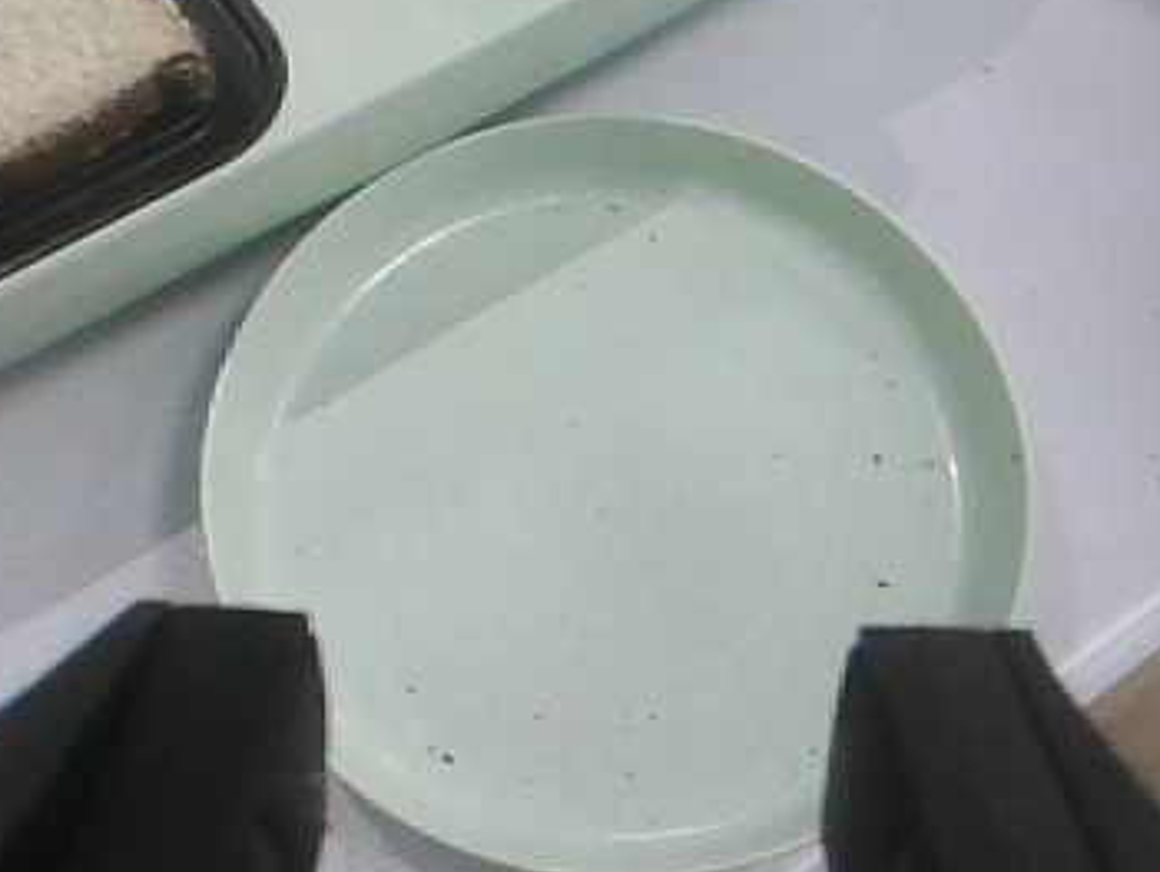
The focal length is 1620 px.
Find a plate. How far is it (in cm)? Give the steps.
Pixel: (604, 419)
Endpoints: (345, 780), (857, 198)
Span in pixels = sqrt((857 - 345)**2 + (780 - 198)**2) = 775 px
Actual span ~ 18.2 cm
Distance = focal length * actual span / span in pixels = 1620 * 18.2 / 775 = 38.0 cm
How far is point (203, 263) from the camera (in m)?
0.405
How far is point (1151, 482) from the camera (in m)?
0.387
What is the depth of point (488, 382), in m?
0.387
